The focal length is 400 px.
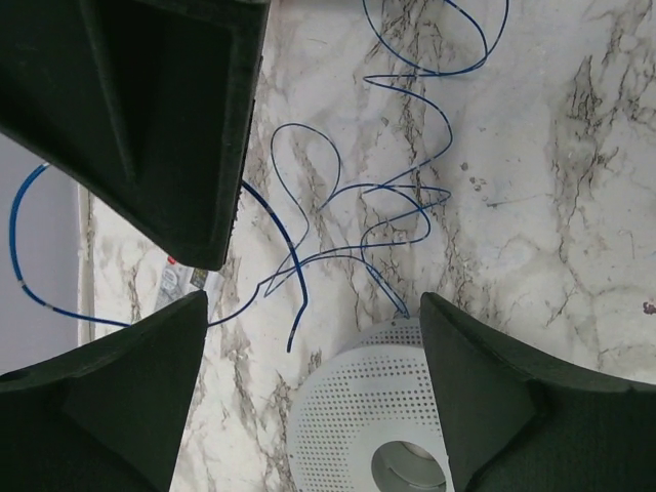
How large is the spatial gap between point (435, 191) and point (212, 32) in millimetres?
267

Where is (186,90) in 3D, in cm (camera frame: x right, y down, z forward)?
(-2.8, -3.1, 7.6)

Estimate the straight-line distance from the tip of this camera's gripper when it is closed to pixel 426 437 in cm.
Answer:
18.1

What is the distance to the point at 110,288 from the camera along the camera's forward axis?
1.642ft

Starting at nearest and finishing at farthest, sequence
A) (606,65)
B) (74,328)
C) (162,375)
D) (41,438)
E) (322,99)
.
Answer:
(41,438) → (162,375) → (606,65) → (322,99) → (74,328)

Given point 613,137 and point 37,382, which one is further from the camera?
point 613,137

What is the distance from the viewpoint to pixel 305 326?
0.383 m

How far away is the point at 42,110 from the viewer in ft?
0.261

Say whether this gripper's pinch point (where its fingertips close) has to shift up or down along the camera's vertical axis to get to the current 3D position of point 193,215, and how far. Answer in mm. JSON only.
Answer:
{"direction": "up", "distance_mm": 28}

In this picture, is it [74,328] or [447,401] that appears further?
[74,328]

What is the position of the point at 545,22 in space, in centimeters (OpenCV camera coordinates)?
(14.4, -15.4, 26.7)

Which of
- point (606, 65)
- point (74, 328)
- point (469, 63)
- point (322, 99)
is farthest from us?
point (74, 328)

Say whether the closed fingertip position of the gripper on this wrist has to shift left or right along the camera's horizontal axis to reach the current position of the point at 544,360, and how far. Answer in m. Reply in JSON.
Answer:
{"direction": "right", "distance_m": 0.051}

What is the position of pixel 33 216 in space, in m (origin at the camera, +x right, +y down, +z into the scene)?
(-0.358, -0.041, 0.476)

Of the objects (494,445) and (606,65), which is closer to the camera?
(494,445)

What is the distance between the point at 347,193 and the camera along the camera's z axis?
0.345 metres

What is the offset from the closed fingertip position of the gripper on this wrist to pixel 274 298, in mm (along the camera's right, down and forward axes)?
(-49, 28, 245)

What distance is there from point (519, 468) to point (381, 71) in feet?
1.002

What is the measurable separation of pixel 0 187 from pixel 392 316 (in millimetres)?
449

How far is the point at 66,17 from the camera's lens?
0.067m

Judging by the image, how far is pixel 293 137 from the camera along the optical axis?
14.16 inches

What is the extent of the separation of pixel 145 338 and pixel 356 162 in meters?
0.266

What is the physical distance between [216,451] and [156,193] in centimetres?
44.8

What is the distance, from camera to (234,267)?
410 millimetres

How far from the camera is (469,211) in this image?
30.5 cm

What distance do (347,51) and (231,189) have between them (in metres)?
0.279

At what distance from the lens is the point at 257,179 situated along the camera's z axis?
0.382m
